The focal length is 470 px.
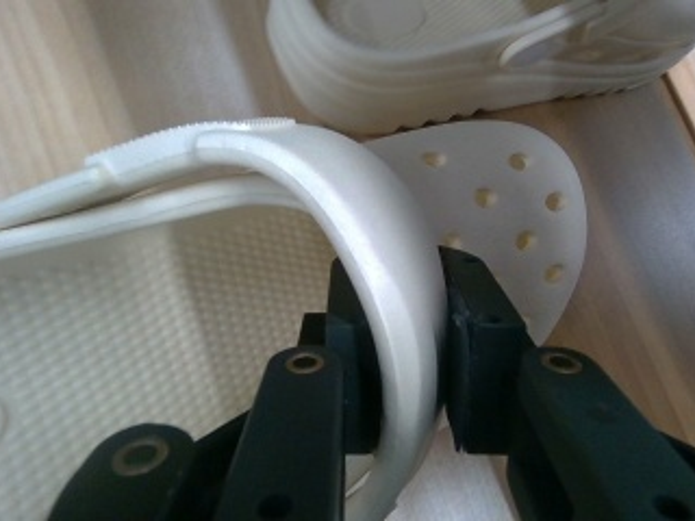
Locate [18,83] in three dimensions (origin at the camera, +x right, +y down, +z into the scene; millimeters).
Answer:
(-144, -78, 211)

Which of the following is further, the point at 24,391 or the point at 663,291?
the point at 663,291

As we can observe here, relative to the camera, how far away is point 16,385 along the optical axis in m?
0.13

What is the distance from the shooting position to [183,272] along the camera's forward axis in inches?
6.55

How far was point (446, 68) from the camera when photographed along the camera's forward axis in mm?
191

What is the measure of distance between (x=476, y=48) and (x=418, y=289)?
141mm

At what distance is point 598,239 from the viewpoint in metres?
0.26

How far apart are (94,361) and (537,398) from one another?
0.13 m

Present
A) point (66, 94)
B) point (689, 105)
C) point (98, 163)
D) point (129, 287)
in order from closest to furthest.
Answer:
point (98, 163) → point (129, 287) → point (66, 94) → point (689, 105)

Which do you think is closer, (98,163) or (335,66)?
(98,163)

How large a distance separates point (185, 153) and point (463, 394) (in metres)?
0.07

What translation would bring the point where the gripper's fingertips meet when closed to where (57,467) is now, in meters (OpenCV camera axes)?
(-0.092, 0.050, 0.019)

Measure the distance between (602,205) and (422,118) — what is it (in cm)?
11.9

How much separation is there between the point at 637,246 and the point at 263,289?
0.701 feet

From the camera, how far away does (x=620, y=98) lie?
11.06 inches

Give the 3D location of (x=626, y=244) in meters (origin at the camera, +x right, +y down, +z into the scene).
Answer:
(0.157, -0.009, 0.259)

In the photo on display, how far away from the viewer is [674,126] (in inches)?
11.24

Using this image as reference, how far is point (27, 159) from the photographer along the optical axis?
0.673ft

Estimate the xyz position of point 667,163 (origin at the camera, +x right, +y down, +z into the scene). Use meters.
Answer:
(0.195, -0.059, 0.278)

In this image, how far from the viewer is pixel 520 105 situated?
0.26m

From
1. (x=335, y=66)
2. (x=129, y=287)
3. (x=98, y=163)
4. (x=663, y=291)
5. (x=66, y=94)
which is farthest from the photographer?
(x=663, y=291)

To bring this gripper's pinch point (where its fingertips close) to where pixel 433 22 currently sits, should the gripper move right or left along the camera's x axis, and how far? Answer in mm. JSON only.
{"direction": "right", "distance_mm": 27}

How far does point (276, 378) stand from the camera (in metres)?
0.07

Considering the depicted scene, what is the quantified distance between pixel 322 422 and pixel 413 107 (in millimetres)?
180

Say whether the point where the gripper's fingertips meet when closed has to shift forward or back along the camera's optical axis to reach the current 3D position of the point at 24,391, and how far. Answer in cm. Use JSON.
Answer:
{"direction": "forward", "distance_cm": 1.8}

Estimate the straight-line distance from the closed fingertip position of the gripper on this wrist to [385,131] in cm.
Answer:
14.0

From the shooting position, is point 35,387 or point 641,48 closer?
point 35,387
